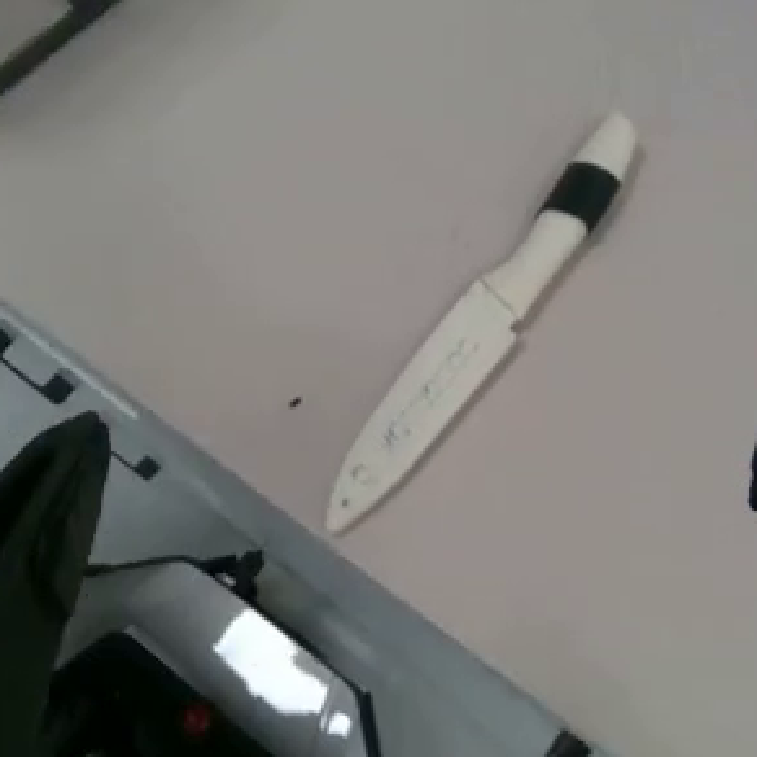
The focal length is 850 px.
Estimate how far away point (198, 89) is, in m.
0.353
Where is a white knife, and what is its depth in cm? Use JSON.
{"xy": [465, 348], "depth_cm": 29.7}
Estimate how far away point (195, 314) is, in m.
0.322
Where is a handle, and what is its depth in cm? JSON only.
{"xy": [592, 180], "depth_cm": 29.7}
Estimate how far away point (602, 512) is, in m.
0.275
